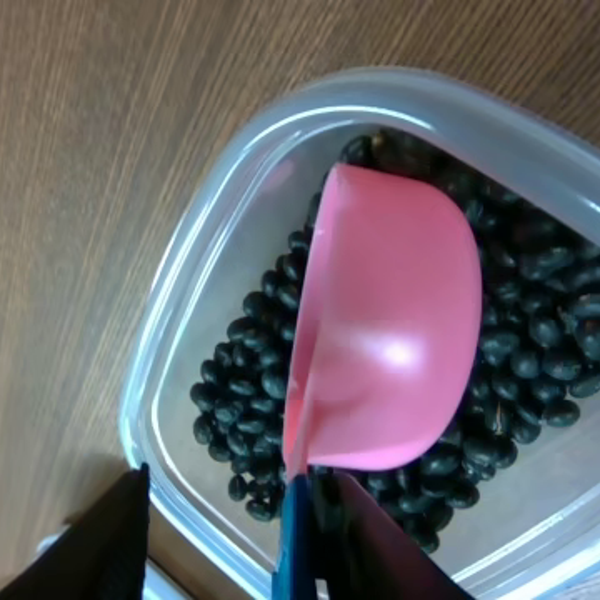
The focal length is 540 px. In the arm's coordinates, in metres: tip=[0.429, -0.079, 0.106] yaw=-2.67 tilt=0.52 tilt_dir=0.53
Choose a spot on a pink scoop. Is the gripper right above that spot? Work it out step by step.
Pink scoop: pixel (389, 309)
Where the gripper would land: (318, 390)
Gap right in the image ≈ 0.010 m
Gap up in the image ≈ 0.017 m
Image right, in the arm's axes = (cos(yaw), sin(yaw)) = (cos(-2.67), sin(-2.67)) = (-0.891, -0.454)
Image up, in the arm's axes = (-sin(yaw), cos(yaw)) = (0.454, -0.891)
Move = gap right * image right + gap up * image up = 0.010 * (-0.891, -0.454) + 0.017 * (0.454, -0.891) = (-0.001, -0.020) m
Goal = tip + move = (0.429, -0.079) + (-0.001, -0.020) = (0.428, -0.099) m
Length of the move = sqrt((-0.001)^2 + (-0.020)^2) = 0.02002 m
Lined up (within 0.02 m)? 0.02002 >= 0.02, so no
